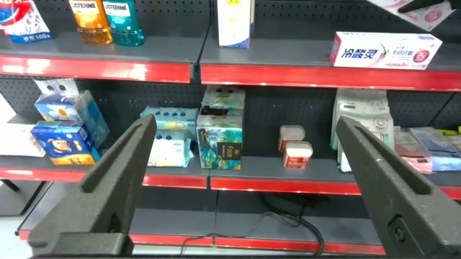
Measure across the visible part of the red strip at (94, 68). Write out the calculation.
Real size ≈ 4.1 cm
Edges: (94, 78), (95, 59)
Apparent size = √((95 - 94)² + (78 - 59)²) = 19 px
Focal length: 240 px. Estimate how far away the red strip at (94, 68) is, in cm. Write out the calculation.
Distance from the camera = focal length · real size / apparent size = 240 · 4.1 / 19 = 51.8 cm
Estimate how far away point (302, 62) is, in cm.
49.7
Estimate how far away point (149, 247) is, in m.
1.02
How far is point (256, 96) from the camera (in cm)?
88.1
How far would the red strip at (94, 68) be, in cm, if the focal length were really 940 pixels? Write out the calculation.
Distance from the camera = focal length · real size / apparent size = 940 · 4.1 / 19 = 202.8 cm
